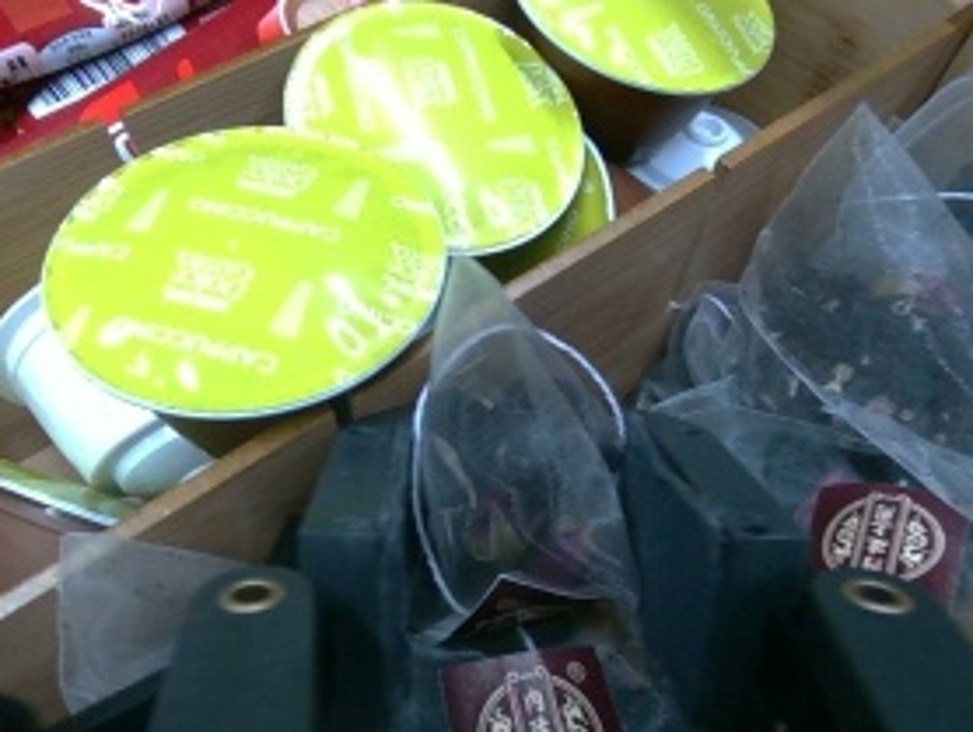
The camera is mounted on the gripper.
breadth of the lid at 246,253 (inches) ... 2.0
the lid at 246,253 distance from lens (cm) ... 10.0
